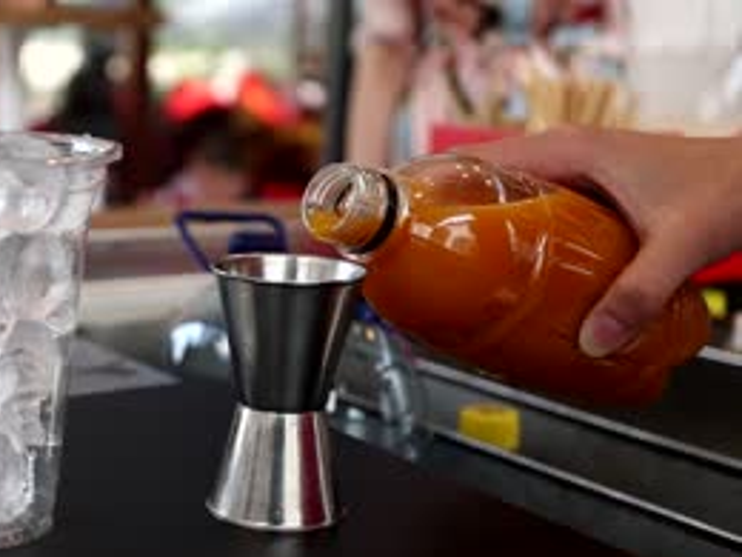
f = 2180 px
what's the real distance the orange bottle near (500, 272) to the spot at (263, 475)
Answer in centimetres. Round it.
10 centimetres
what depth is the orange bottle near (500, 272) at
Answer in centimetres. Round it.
69 centimetres
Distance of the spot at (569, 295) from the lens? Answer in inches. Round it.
27 inches
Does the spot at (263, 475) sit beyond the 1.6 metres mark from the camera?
no
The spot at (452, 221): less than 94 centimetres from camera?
yes
